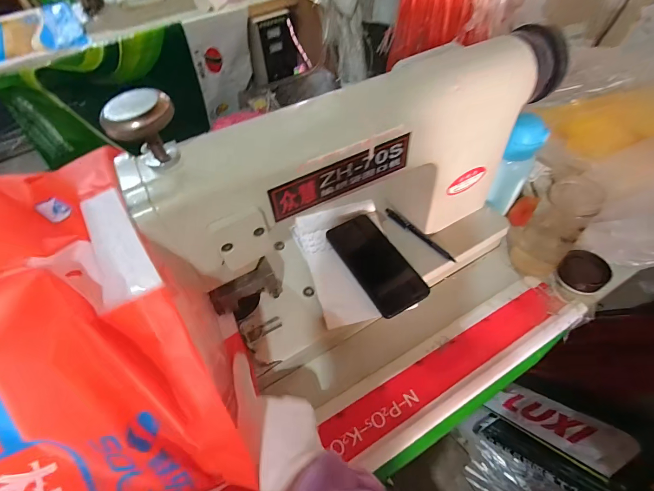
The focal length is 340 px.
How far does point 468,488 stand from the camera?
91.1 centimetres

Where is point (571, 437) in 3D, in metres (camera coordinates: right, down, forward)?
(0.556, 0.437, 0.772)

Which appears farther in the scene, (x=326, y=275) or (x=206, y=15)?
(x=206, y=15)

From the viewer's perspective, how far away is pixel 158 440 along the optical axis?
32.0 cm

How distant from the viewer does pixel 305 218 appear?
542 mm

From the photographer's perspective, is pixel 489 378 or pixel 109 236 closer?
pixel 109 236

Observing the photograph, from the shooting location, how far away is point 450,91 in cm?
36.0

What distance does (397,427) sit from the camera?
0.421 m

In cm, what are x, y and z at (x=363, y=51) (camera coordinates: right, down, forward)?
(13.8, -72.4, 126.8)

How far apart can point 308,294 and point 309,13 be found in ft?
5.560

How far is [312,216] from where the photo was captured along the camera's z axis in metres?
0.544

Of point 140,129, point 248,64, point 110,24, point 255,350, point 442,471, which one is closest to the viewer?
point 140,129

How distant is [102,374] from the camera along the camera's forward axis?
287 mm

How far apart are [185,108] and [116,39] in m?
0.343

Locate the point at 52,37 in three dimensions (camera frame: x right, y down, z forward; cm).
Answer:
(-91.5, -69.2, 113.1)

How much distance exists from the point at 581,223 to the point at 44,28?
1666 mm

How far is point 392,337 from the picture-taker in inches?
19.27

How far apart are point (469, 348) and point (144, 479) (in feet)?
1.324

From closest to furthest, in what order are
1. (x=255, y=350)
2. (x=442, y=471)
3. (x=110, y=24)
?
(x=255, y=350) → (x=442, y=471) → (x=110, y=24)

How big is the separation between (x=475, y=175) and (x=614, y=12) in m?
0.520

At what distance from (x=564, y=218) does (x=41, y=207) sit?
24.64 inches

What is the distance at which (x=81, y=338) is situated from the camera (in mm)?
277

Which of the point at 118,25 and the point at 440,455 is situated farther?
the point at 118,25
